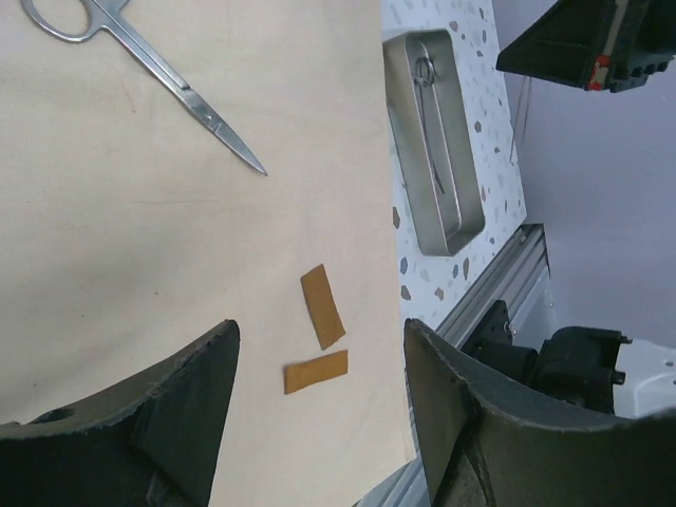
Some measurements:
To line up with the small rectangular metal tray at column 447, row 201, the gripper must shift right.
The approach depth from the fingertips to the small rectangular metal tray is about 25.5 centimeters.
